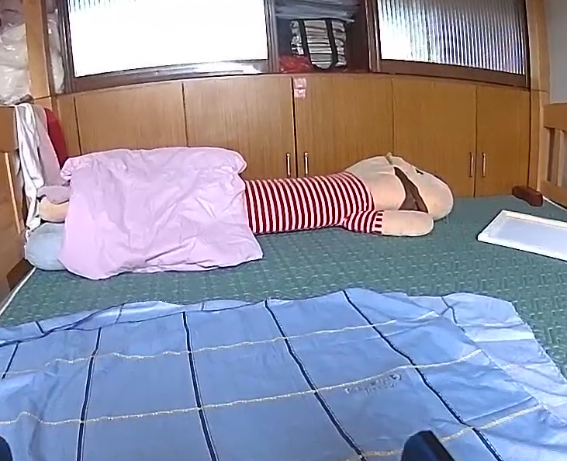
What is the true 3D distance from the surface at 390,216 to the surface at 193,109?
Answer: 76.8 cm
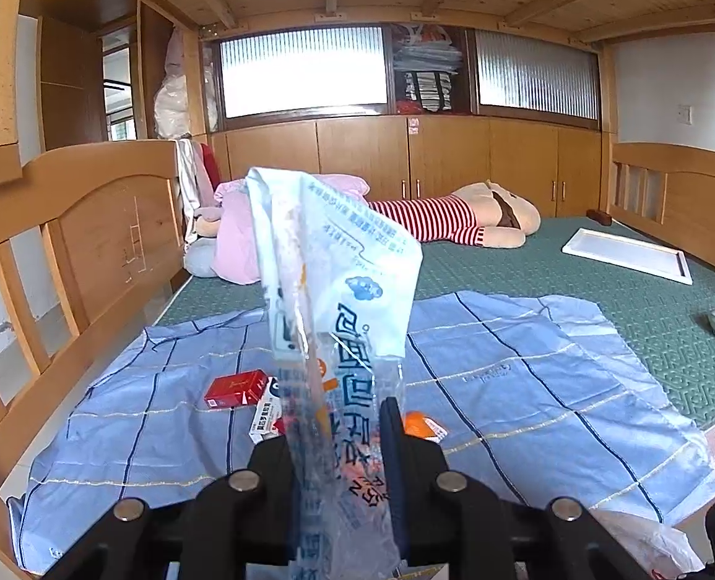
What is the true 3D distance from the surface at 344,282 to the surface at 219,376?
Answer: 58.4 cm
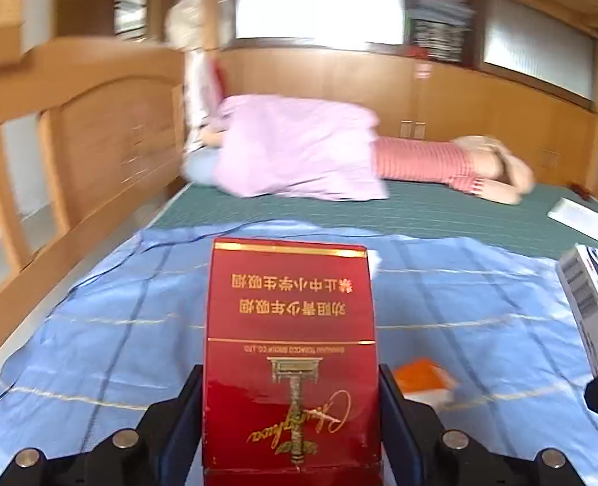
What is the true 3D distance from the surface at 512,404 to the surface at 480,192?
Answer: 91.6 cm
